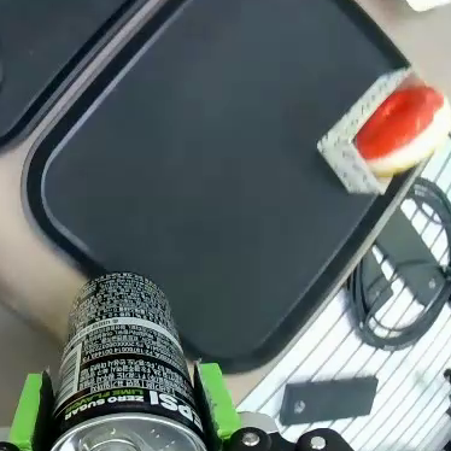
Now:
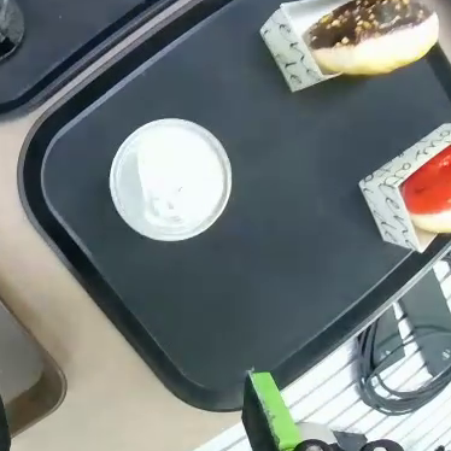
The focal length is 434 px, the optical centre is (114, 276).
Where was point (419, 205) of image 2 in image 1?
[372, 153]
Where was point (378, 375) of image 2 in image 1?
[373, 317]
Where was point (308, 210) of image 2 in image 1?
[278, 179]
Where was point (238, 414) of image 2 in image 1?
[258, 371]
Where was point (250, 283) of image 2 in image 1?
[243, 253]
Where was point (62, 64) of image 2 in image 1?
[41, 95]
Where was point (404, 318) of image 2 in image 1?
[385, 259]
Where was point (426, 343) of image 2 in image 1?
[410, 277]
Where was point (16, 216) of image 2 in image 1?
[27, 237]
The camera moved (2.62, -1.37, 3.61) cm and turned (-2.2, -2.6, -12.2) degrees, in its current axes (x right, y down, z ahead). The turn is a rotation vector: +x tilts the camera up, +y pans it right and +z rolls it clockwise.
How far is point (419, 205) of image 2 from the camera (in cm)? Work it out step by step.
Match in image 1: (372, 153)
Lens distortion: too large to triangulate
Depth ≈ 23.3 cm
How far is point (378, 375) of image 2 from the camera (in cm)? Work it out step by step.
Match in image 1: (373, 317)
Lens distortion: too large to triangulate
Depth ≈ 46.7 cm
